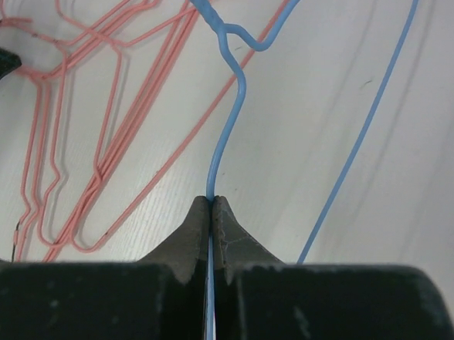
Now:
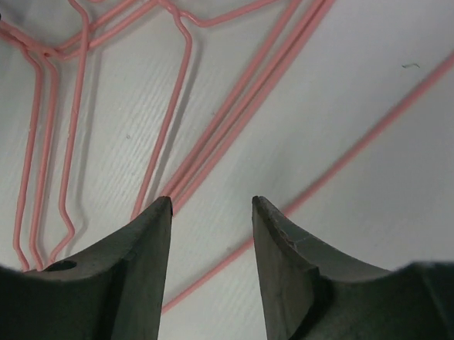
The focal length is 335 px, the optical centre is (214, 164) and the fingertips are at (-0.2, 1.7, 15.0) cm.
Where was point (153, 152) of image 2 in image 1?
[102, 125]
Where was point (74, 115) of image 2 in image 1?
[59, 108]
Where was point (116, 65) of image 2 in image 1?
[82, 77]
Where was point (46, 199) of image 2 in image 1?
[43, 160]
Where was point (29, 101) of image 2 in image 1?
[33, 105]
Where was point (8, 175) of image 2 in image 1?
[19, 150]
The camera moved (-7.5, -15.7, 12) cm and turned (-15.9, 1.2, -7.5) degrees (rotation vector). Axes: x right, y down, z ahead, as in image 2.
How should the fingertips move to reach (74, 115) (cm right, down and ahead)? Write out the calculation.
In image 1: (59, 108)
Lens distortion: small
Corrected for the turn = (59, 108) rotated by (15.9, -1.2, 7.5) degrees = (50, -20)
Parallax in y = -20 − 115 = -135 px
Pixels from centre = -20 − 164 = -184 px
Depth = (focal length × move down − pixels from centre × move ahead) / parallax = (335 × (-15.7) − (-184) × 12) / (-135) = (-5259.5 − (-2208)) / (-135) = -3051.5 / (-135) = 22.6 cm
Right of the camera = (x − centre x) × depth / focal length = (74 − 214) × 22.6 / 335 = -9.4 cm
Down from the camera = (y − centre y) × depth / focal length = (115 − 164) × 22.6 / 335 = -3.3 cm
Offset = (right, down, depth) − fingertips = (-9.4, -3.3, 22.6) − (-0.2, 1.7, 15.0) = (-9.2, -5.0, 7.6) cm
Between the fingers? no
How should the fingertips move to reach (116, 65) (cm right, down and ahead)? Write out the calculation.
In image 1: (82, 77)
Lens distortion: small
Corrected for the turn = (82, 77) rotated by (15.9, -1.2, 7.5) degrees = (77, -55)
Parallax in y = -55 − 65 = -120 px
Pixels from centre = -55 − 164 = -219 px
Depth = (focal length × move down − pixels from centre × move ahead) / parallax = (335 × (-15.7) − (-219) × 12) / (-120) = (-5259.5 − (-2628)) / (-120) = -2631.5 / (-120) = 21.9 cm
Right of the camera = (x − centre x) × depth / focal length = (116 − 214) × 21.9 / 335 = -6.4 cm
Down from the camera = (y − centre y) × depth / focal length = (65 − 164) × 21.9 / 335 = -6.5 cm
Offset = (right, down, depth) − fingertips = (-6.4, -6.5, 21.9) − (-0.2, 1.7, 15.0) = (-6.2, -8.2, 6.9) cm
Between the fingers? no
